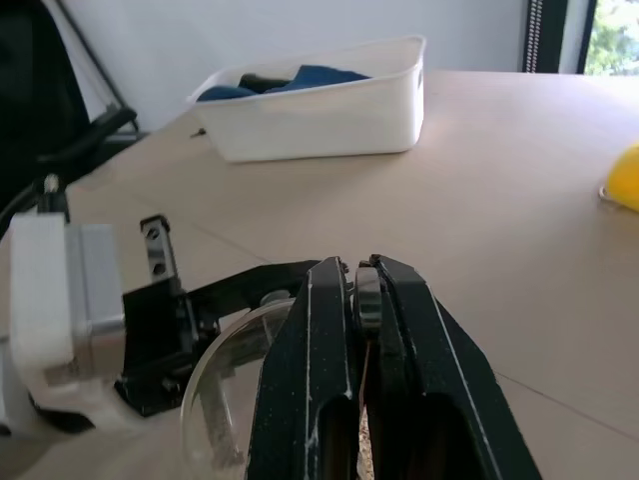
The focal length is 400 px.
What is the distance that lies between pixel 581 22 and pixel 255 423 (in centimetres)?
102.3

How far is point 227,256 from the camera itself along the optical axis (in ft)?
1.183

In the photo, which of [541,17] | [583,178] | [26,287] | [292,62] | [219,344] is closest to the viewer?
[26,287]

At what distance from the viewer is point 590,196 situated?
302 millimetres

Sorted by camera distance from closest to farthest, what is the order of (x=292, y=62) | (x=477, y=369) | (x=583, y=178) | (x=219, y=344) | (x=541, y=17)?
1. (x=477, y=369)
2. (x=219, y=344)
3. (x=583, y=178)
4. (x=292, y=62)
5. (x=541, y=17)

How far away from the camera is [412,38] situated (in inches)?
16.39

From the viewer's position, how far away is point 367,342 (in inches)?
2.61

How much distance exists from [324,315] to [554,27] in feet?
2.701

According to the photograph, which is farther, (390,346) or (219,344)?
(219,344)

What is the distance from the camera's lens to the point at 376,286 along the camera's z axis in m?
0.074

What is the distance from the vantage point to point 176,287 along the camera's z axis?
17.3 centimetres

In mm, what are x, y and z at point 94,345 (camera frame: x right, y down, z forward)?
(-62, 30, 110)

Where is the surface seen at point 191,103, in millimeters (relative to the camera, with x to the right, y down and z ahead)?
(-142, -158, 452)

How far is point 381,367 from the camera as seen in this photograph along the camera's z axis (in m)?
0.061

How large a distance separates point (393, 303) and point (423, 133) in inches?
15.79

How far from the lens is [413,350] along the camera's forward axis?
0.201 feet

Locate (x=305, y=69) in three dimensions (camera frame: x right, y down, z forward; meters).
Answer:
(-0.011, -0.196, 0.451)

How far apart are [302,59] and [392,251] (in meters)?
0.288

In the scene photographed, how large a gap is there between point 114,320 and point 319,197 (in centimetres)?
29.9

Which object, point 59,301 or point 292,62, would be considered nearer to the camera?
point 59,301

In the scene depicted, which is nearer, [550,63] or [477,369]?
[477,369]

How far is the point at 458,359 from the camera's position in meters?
0.061
